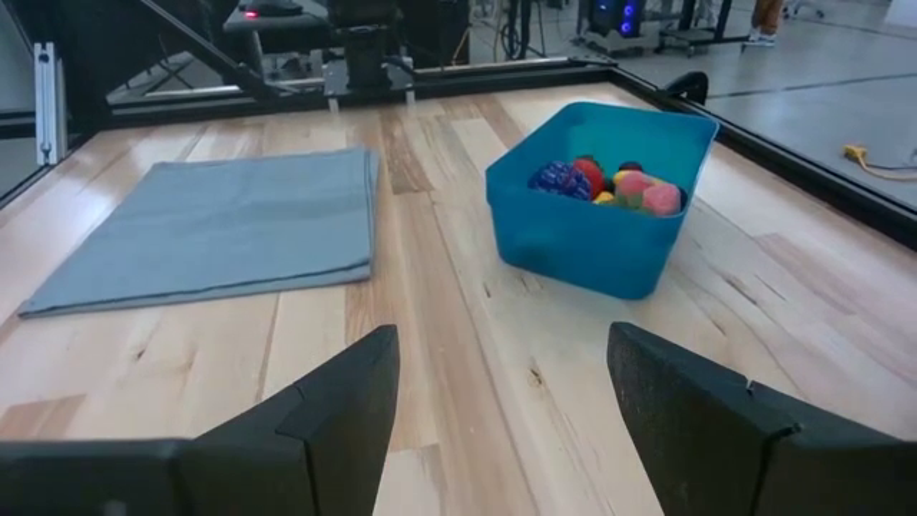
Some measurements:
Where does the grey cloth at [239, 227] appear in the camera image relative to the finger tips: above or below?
Above

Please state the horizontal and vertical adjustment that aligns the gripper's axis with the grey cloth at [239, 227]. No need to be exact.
Left by 8 inches / down by 2 inches

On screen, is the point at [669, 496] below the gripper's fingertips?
Yes

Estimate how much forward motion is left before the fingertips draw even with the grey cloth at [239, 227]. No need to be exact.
~11 inches

